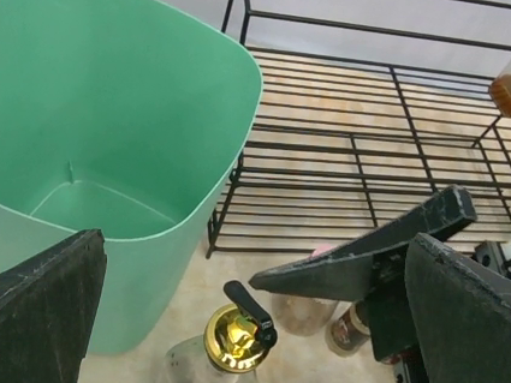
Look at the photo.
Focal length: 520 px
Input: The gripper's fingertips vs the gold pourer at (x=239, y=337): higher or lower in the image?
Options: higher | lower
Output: higher
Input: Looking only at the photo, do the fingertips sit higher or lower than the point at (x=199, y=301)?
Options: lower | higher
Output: higher
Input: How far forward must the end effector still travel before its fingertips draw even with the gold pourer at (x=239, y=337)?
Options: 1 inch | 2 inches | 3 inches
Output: 1 inch
